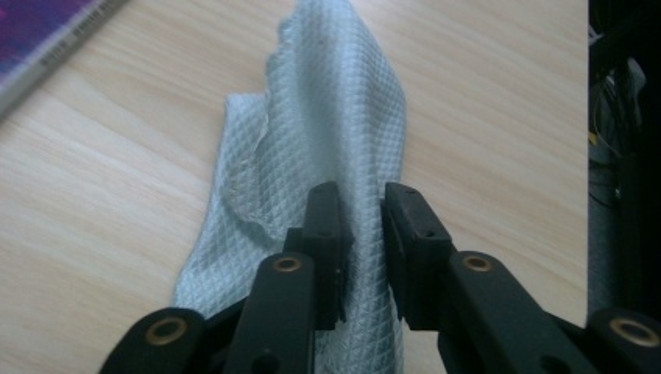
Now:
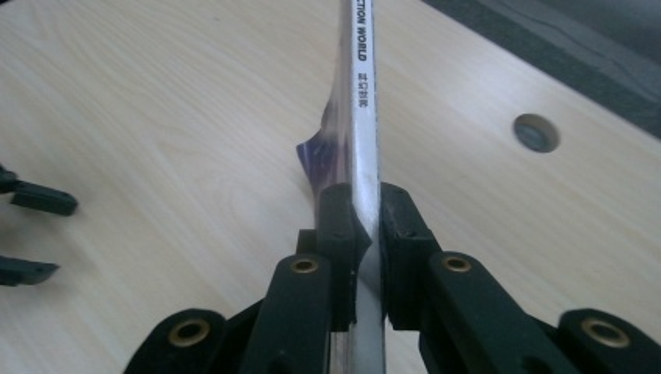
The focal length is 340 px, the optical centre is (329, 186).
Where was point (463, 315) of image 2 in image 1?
on the gripper
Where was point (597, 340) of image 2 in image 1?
on the gripper
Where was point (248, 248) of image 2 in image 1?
out of view
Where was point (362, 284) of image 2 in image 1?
moved
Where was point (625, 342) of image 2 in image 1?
on the gripper
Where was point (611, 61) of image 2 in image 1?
out of view
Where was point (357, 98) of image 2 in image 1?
moved
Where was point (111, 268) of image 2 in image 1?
out of view
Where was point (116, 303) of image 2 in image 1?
out of view
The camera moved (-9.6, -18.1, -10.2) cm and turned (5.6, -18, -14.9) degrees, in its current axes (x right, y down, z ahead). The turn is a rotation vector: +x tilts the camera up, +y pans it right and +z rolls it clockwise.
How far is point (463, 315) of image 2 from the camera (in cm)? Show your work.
Same point in image 1: it moves with the camera, so can't triangulate
Depth by eye: about 5.5 cm
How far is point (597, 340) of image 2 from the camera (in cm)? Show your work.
Same point in image 1: it moves with the camera, so can't triangulate
Depth by eye: about 5.3 cm
